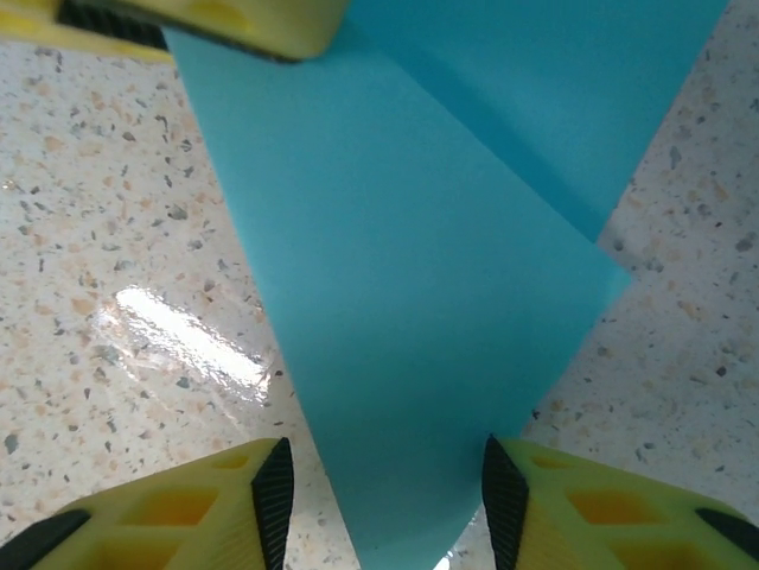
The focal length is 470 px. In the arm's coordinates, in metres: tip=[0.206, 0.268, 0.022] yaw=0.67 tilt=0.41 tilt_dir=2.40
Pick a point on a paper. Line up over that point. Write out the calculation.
Paper: pixel (403, 298)
Where the gripper would land: (391, 438)
Error right in the image ≈ 0.003 m
Error up in the image ≈ 0.032 m
Image right, in the arm's axes = (cos(yaw), sin(yaw)) = (cos(0.67), sin(0.67)) = (0.784, 0.621)
Image up, in the arm's axes = (-sin(yaw), cos(yaw)) = (-0.621, 0.784)
Move = error right × image right + error up × image up = 0.003 × (0.784, 0.621) + 0.032 × (-0.621, 0.784) = (-0.018, 0.027) m
New position = tip + move = (0.206, 0.268) + (-0.018, 0.027) = (0.188, 0.295) m
Distance to move = √((-0.018)² + 0.027²) = 0.032 m
Lined up before the move (within 0.02 m)? 0.032 ≥ 0.02, so no
